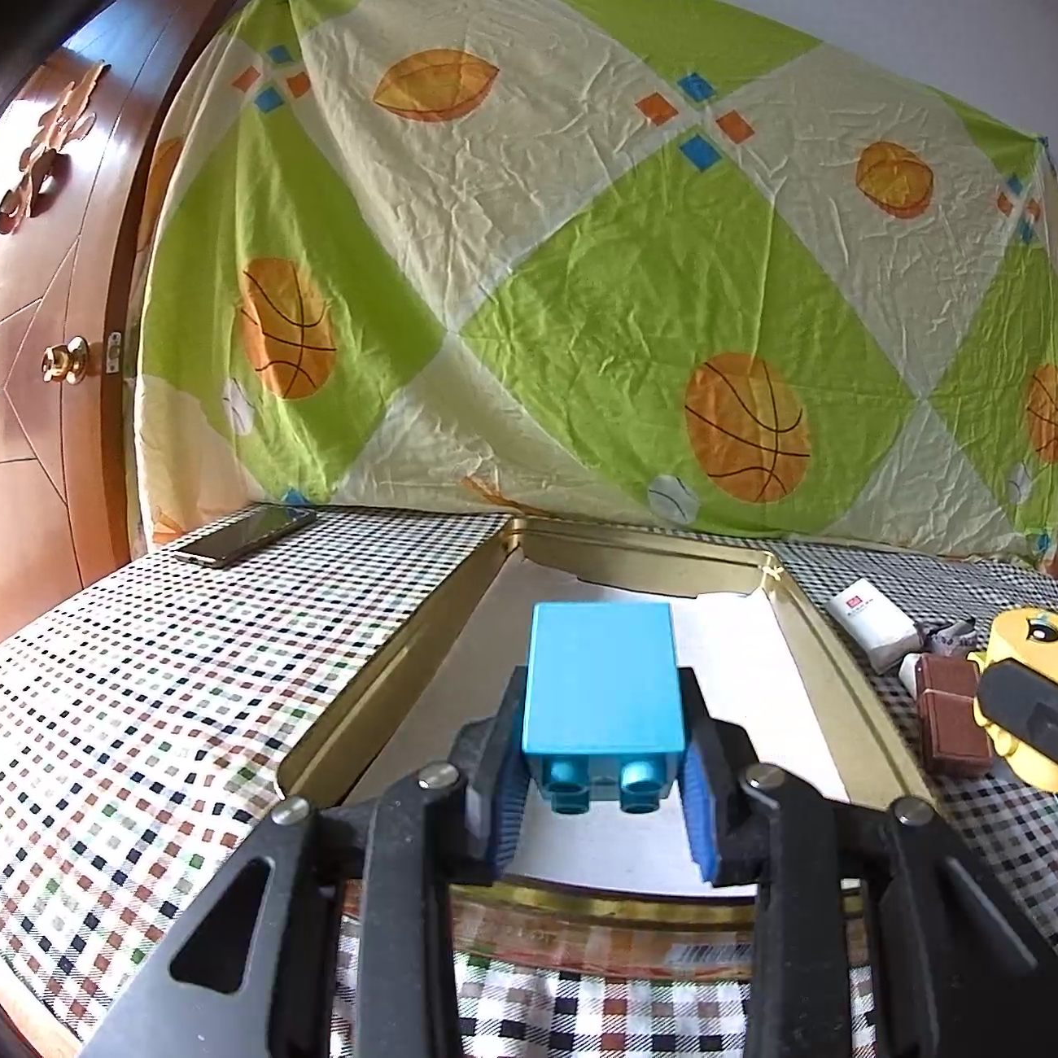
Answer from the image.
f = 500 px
**Suppose a laser rangefinder on the camera measures both. Which reflection returns later, the dark phone or the blue building block at (x=605, y=714)?
A) the blue building block
B) the dark phone**
B

**If you subtract the horizontal image position of the dark phone from that of the blue building block at (x=605, y=714), measured from the left edge, is the result positive?
A) no
B) yes**
B

**Sliding the dark phone away from the blue building block at (x=605, y=714)? Push it left or right, as the camera sees it?
A) right
B) left**
B

**If they were matching objects, which would take up more pixels in this wrist-camera shot, the dark phone or the blue building block at (x=605, y=714)?
A) the dark phone
B) the blue building block**
B

